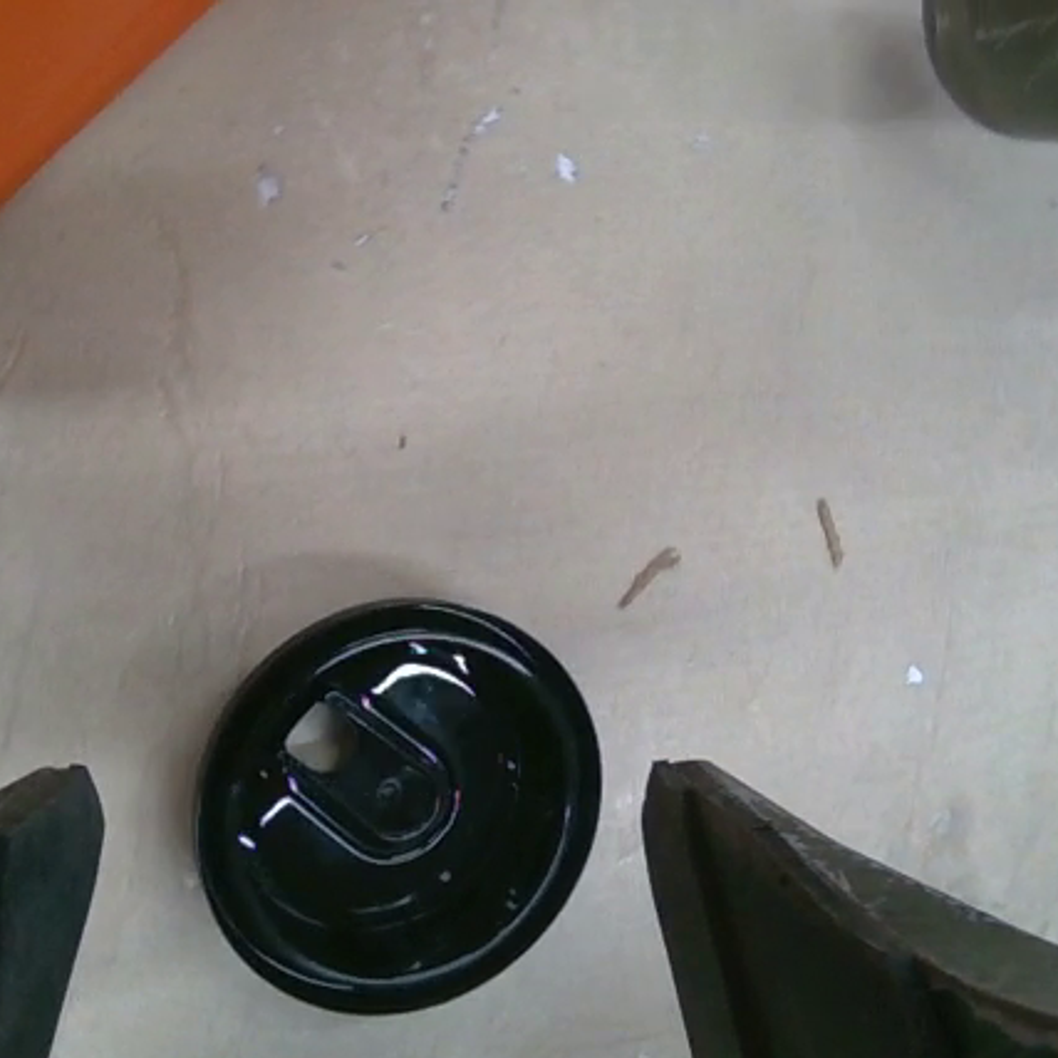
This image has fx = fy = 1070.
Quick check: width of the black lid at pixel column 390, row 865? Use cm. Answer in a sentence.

The width of the black lid at pixel column 390, row 865 is 8.7 centimetres.

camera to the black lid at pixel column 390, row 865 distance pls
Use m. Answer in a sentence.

The black lid at pixel column 390, row 865 has a depth from the camera of 0.238 metres.

